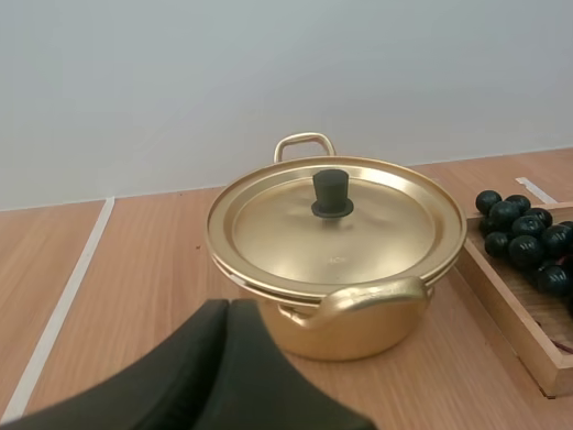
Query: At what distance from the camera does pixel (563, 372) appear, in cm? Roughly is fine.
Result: 23 cm.
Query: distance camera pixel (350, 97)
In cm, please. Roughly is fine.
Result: 46 cm.
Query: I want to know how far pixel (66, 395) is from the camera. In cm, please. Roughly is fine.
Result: 27 cm.
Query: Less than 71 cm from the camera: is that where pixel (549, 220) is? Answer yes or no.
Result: Yes.
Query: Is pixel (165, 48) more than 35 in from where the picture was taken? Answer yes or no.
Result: No.
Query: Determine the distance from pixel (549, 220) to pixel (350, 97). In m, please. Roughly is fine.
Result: 0.23 m.
